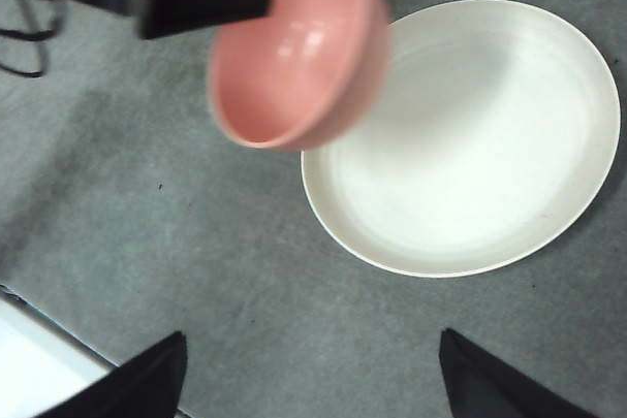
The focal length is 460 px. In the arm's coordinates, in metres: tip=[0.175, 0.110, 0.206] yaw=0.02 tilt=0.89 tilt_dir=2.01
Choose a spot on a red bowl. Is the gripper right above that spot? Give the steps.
Red bowl: pixel (298, 64)
Where the gripper would land: (452, 401)
Error right in the picture ~ -0.062 m
Error up in the picture ~ 0.209 m
Picture right, in the arm's axes = (cos(yaw), sin(yaw)) = (cos(0.02), sin(0.02)) = (1.000, 0.020)
Picture up, in the arm's axes = (-sin(yaw), cos(yaw)) = (-0.020, 1.000)
Move = error right * picture right + error up * picture up = -0.062 * (1.000, 0.020) + 0.209 * (-0.020, 1.000) = (-0.066, 0.208) m
Goal = tip + move = (0.175, 0.110) + (-0.066, 0.208) = (0.109, 0.318) m
Length of the move = sqrt((-0.066)**2 + 0.208**2) = 0.218 m
Lined up (within 0.02 m)? 0.218 >= 0.02, so no
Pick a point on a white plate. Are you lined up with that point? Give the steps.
White plate: pixel (470, 143)
Where the gripper would land: (452, 401)
Error right in the picture ~ 0.033 m
Error up in the picture ~ 0.165 m
Picture right, in the arm's axes = (cos(yaw), sin(yaw)) = (cos(0.02), sin(0.02)) = (1.000, 0.020)
Picture up, in the arm's axes = (-sin(yaw), cos(yaw)) = (-0.020, 1.000)
Move = error right * picture right + error up * picture up = 0.033 * (1.000, 0.020) + 0.165 * (-0.020, 1.000) = (0.030, 0.166) m
Goal = tip + move = (0.175, 0.110) + (0.030, 0.166) = (0.205, 0.276) m
Length of the move = sqrt(0.030**2 + 0.166**2) = 0.169 m
Lined up (within 0.02 m)? 0.169 >= 0.02, so no
